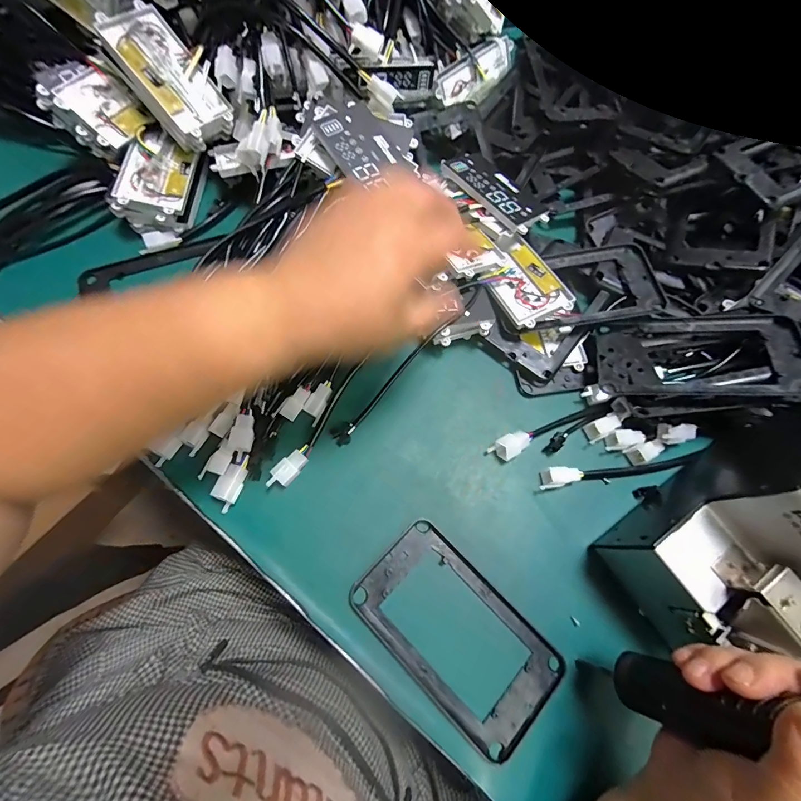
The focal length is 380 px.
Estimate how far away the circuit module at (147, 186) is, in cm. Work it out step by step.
Edges: (152, 126), (152, 232)
Actual span ≈ 11.4 cm
Span in pixels = 232 − 126 = 106 px
Distance from the camera = focal length × actual span ÷ span in pixels = 380 × 11.4 ÷ 106 = 40.9 cm
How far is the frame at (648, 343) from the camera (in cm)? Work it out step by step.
Edges: (596, 357), (800, 357)
Actual span ≈ 18.8 cm
Span in pixels = 800 − 596 = 204 px
Distance from the camera = focal length × actual span ÷ span in pixels = 380 × 18.8 ÷ 204 = 35.0 cm
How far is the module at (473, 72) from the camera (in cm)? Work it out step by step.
Edges: (437, 100), (514, 44)
Actual span ≈ 11.3 cm
Span in pixels = √((514 − 437)² + (100 − 44)²) = 95 px
Distance from the camera = focal length × actual span ÷ span in pixels = 380 × 11.3 ÷ 95 = 45.2 cm
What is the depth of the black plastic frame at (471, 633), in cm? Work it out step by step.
Edges: (380, 558), (536, 717)
Actual span ≈ 17.2 cm
Span in pixels = √((536 − 380)² + (717 − 558)²) = 223 px
Distance from the camera = focal length × actual span ÷ span in pixels = 380 × 17.2 ÷ 223 = 29.3 cm
